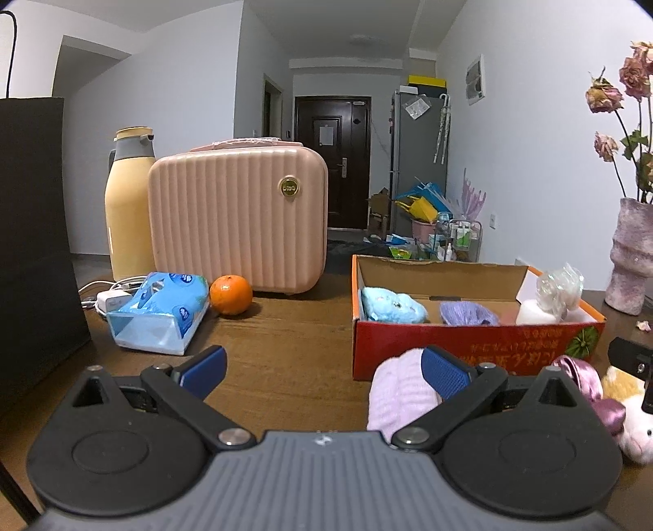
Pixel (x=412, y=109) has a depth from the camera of 2.60m.
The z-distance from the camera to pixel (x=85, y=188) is 2.73m.
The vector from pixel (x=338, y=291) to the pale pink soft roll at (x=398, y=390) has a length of 0.33m.
